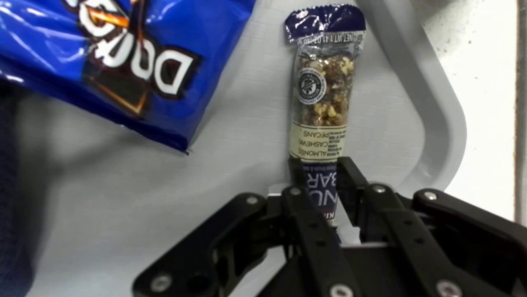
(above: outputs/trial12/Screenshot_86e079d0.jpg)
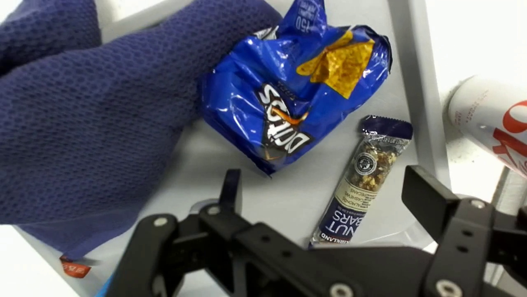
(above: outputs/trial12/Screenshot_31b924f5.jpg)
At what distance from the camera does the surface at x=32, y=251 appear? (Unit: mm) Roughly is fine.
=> 339 mm
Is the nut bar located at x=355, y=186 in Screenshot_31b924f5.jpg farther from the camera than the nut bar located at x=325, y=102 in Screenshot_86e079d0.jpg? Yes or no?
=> yes
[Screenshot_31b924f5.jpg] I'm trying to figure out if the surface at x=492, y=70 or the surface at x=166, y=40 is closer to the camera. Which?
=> the surface at x=166, y=40
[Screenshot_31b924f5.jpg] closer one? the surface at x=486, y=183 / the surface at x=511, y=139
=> the surface at x=511, y=139
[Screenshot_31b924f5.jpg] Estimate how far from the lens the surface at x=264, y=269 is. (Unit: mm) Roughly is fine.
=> 82 mm
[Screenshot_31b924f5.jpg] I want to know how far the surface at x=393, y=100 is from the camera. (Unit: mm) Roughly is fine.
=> 259 mm
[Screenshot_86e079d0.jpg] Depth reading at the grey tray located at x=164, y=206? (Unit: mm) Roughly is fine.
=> 210 mm
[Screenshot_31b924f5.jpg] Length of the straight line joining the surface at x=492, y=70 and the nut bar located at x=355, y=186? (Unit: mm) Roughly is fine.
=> 148 mm
